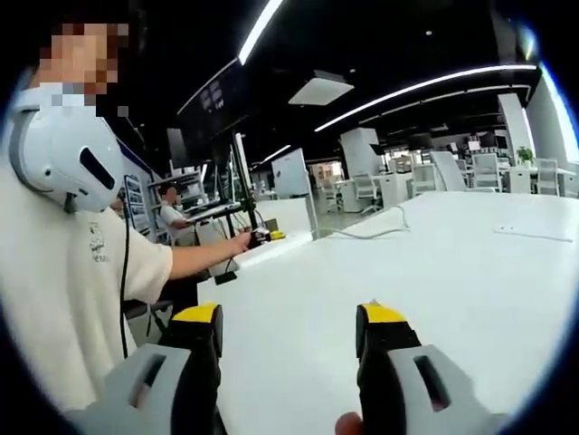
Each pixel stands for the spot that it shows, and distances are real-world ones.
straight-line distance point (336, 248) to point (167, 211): 2.29 m
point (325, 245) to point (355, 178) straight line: 3.68 m
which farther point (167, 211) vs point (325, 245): point (167, 211)
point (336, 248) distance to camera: 0.45 m
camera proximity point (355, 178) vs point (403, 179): point (403, 179)
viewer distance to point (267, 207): 2.17 m
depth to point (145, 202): 3.45 m
